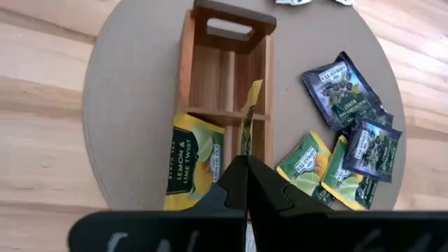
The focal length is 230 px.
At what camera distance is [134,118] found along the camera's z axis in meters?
0.20

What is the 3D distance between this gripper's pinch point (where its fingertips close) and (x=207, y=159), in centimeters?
7.1

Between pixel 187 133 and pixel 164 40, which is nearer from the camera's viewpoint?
pixel 187 133

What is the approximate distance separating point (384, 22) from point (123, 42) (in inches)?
13.84

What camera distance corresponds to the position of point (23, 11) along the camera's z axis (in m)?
0.19

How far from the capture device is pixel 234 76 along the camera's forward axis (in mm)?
229

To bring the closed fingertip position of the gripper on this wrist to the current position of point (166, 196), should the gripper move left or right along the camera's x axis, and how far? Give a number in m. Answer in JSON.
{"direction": "left", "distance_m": 0.047}

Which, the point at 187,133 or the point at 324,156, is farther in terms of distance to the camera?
the point at 324,156

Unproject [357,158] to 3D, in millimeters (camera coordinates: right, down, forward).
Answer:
(147, 33, 252)

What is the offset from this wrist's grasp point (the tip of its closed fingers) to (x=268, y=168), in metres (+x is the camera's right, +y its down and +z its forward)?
(0.007, -0.003, -0.021)

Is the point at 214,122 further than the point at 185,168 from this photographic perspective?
Yes

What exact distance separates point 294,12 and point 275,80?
0.09 metres

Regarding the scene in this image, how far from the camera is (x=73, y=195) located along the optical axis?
0.592 ft

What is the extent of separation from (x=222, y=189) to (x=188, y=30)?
146 millimetres

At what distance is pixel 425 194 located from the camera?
0.30 metres

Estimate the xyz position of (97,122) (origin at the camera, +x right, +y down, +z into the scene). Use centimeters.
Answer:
(-11.0, -0.4, 19.3)

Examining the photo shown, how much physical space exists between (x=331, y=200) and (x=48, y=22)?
0.32 m

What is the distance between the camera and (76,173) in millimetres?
183

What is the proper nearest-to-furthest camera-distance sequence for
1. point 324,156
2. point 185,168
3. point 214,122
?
point 185,168
point 214,122
point 324,156

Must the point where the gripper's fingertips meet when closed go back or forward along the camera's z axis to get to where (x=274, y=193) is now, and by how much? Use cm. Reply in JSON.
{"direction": "back", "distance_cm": 4.1}

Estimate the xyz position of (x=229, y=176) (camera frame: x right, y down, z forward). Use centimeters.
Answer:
(0.1, 1.7, 8.1)

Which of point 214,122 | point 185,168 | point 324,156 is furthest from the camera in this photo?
point 324,156

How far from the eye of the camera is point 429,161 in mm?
310

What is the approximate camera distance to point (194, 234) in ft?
0.11

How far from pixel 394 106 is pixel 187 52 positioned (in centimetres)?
29.0

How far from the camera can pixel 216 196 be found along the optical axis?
67mm

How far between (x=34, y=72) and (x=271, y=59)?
19.9 cm
